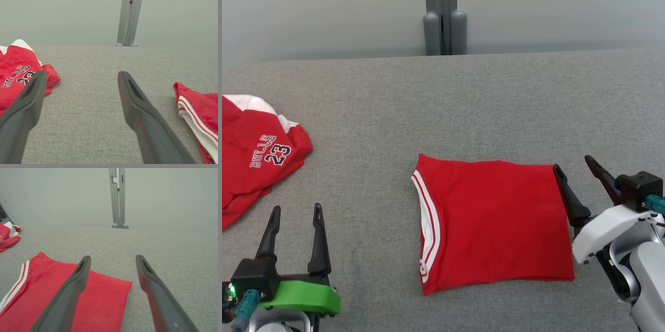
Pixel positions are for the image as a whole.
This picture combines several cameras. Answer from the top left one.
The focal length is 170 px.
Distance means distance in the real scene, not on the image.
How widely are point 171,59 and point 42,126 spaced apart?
0.314m

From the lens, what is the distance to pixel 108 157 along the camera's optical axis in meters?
0.206

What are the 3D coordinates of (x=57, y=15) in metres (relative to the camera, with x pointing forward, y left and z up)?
(0.667, 0.206, 0.271)

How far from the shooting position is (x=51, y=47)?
417 mm

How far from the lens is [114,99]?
0.910 ft

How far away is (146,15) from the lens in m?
0.724

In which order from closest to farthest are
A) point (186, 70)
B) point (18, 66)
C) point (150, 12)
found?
point (18, 66)
point (186, 70)
point (150, 12)

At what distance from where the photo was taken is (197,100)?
253 millimetres

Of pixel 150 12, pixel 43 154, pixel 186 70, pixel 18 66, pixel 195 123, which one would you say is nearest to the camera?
pixel 43 154

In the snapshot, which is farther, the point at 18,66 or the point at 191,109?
the point at 18,66

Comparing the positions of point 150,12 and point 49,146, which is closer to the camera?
point 49,146

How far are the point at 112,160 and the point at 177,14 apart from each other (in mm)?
702

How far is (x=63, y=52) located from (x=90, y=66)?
95 mm

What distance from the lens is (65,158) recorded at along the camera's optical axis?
198 millimetres

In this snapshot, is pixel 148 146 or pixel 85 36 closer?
pixel 148 146

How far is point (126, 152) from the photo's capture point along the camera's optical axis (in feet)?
0.702

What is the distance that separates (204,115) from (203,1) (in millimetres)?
646

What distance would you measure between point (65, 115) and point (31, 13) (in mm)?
575

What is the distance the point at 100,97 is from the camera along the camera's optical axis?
0.277 meters

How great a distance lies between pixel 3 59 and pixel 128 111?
282mm

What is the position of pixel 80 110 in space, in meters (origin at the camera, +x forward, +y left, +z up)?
(0.252, 0.041, -0.041)

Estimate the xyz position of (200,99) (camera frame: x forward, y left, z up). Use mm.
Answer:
(255, -119, -23)

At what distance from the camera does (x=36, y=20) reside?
66.4 cm
